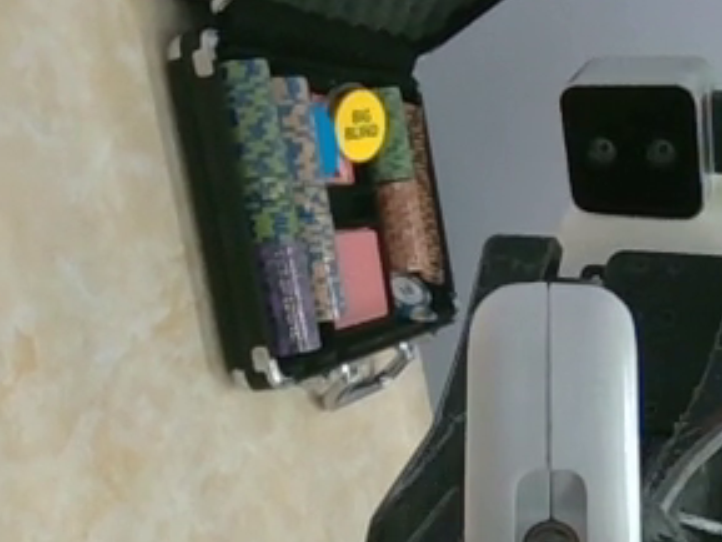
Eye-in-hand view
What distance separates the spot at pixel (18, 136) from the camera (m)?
0.547 m
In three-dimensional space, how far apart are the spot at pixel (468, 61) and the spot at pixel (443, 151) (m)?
0.077 m
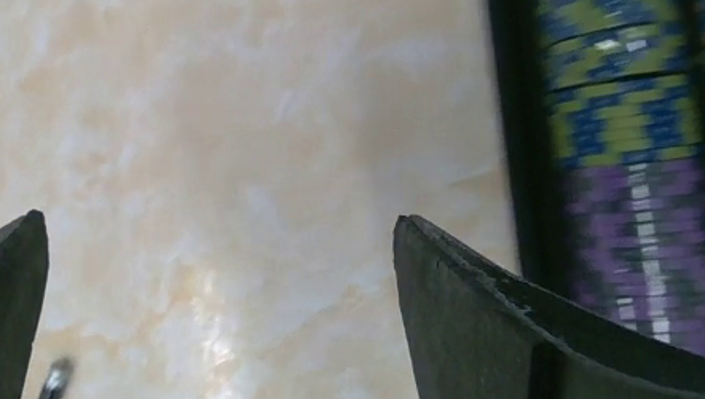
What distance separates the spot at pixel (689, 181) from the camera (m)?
0.207 m
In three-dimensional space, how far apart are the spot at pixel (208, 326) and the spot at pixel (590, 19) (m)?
0.195 m
